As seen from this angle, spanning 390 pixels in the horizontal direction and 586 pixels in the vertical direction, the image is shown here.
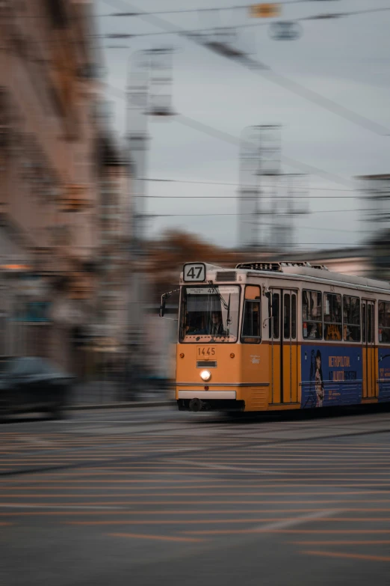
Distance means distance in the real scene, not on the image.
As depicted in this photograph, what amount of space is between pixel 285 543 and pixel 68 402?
1605cm

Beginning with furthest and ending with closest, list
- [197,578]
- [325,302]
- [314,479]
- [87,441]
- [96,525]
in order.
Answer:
1. [325,302]
2. [87,441]
3. [314,479]
4. [96,525]
5. [197,578]

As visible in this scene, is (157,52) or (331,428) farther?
(157,52)

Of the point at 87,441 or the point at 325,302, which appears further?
the point at 325,302

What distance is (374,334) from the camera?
2545 cm

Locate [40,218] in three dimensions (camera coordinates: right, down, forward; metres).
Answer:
(-4.65, -2.25, 32.78)

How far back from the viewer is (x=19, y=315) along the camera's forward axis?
112 feet

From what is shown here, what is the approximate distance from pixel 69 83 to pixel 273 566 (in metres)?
32.2

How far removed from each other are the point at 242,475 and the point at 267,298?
33.8ft

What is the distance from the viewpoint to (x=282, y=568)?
20.5 ft

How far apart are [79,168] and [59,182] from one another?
13.6m

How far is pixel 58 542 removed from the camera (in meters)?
7.04

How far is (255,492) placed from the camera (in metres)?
9.58

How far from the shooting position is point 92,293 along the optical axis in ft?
85.4

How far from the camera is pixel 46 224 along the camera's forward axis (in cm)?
3334

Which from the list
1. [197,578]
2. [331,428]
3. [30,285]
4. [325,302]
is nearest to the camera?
[197,578]

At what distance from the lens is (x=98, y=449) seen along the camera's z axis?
14.1 m

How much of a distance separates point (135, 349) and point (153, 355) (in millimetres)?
3694

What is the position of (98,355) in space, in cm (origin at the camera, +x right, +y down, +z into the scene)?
(-343, 220, 3856)

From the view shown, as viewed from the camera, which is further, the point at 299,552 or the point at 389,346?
the point at 389,346

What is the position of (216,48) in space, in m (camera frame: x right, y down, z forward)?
(0.33, -3.74, 16.67)

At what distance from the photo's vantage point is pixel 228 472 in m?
11.2

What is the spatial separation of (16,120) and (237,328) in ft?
31.5
